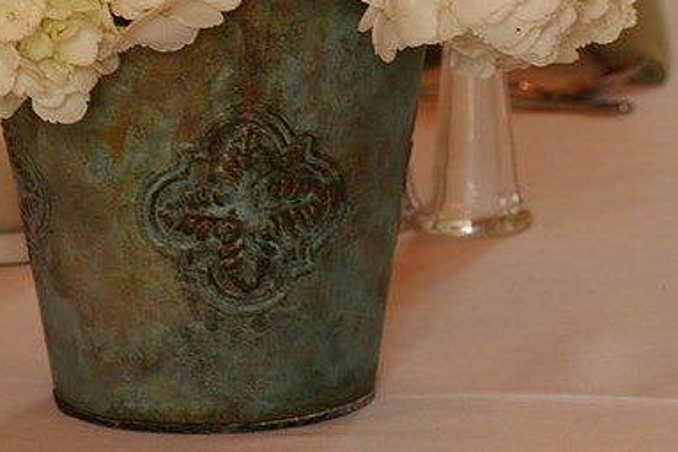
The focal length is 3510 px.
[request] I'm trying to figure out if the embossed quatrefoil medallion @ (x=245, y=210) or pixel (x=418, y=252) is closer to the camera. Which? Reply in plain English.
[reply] In the comparison between the embossed quatrefoil medallion @ (x=245, y=210) and pixel (x=418, y=252), the closer to the camera is the embossed quatrefoil medallion @ (x=245, y=210).
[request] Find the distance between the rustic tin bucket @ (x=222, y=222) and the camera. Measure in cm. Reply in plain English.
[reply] The distance from the camera to the rustic tin bucket @ (x=222, y=222) is 114.9 cm.
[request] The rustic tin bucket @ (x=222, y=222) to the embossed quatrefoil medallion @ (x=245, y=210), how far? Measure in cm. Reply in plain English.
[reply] The rustic tin bucket @ (x=222, y=222) and the embossed quatrefoil medallion @ (x=245, y=210) are 0.9 cm apart.
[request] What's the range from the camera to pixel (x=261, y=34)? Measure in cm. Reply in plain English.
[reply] Measured from the camera, pixel (x=261, y=34) is 113.1 cm away.
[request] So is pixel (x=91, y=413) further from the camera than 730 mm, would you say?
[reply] yes
